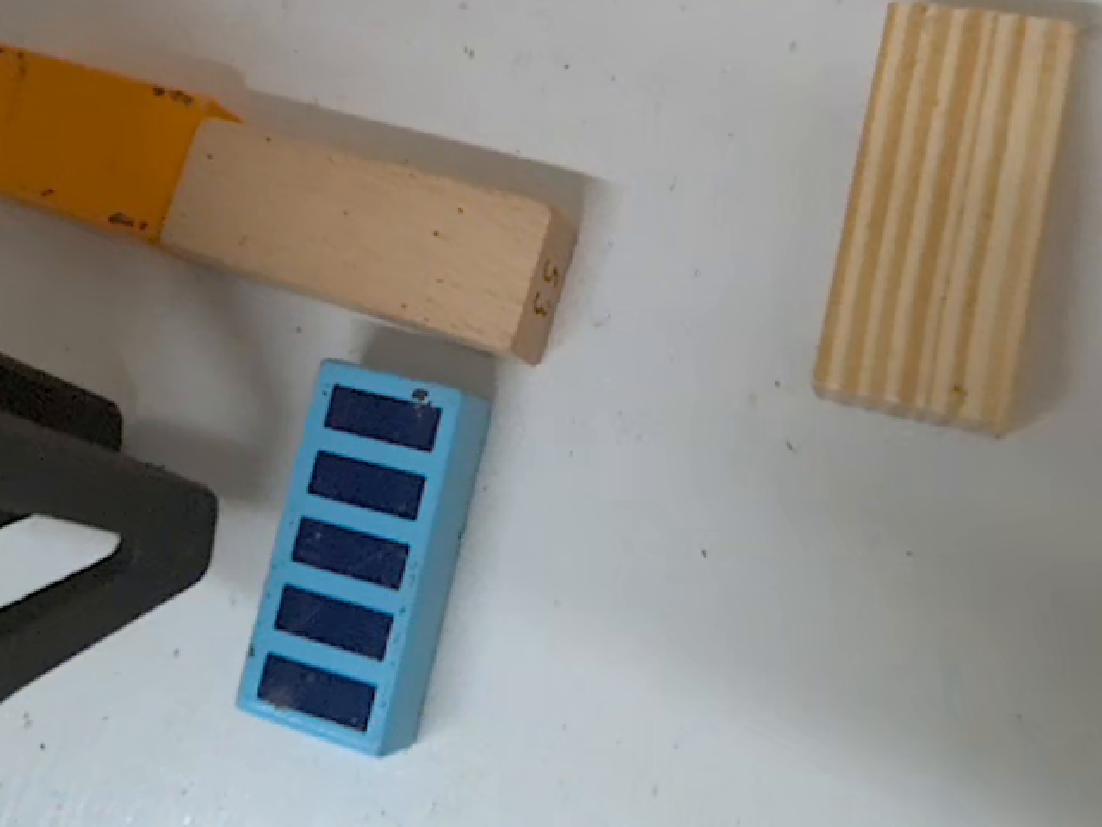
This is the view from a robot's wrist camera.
**Question:** Quick question, how long is the pale wooden block at (973, 69)? (in cm) No need to be exact.
**Answer:** It measures roughly 6 centimeters.

**Question:** Guess how far the pale wooden block at (973, 69) is from the lens. (in cm) No need to be exact.
**Answer:** Its depth is about 18 centimeters.

**Question:** the pale wooden block at (973, 69), width
(in cm) No need to be exact.
**Answer:** Approximately 3 centimeters.

